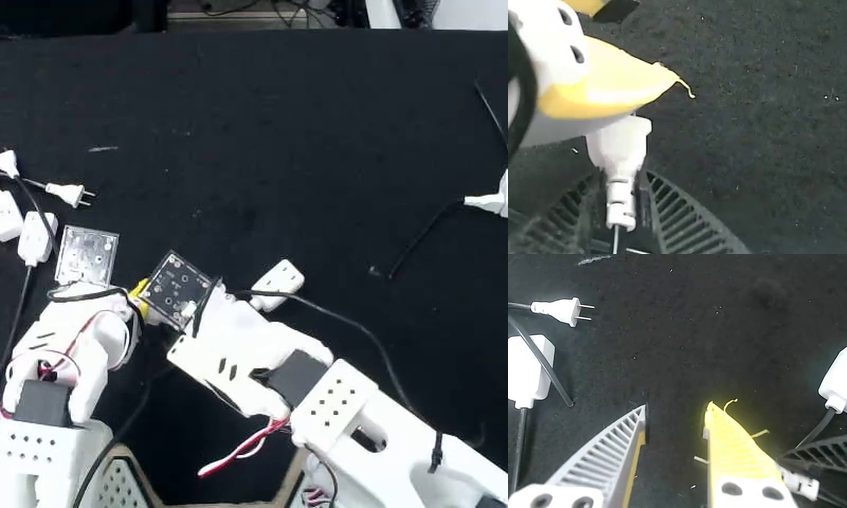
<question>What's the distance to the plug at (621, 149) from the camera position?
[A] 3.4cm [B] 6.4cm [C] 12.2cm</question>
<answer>[C] 12.2cm</answer>
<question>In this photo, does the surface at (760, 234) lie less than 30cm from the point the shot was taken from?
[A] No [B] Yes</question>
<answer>[B] Yes</answer>
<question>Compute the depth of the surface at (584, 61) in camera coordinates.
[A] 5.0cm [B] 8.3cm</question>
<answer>[B] 8.3cm</answer>
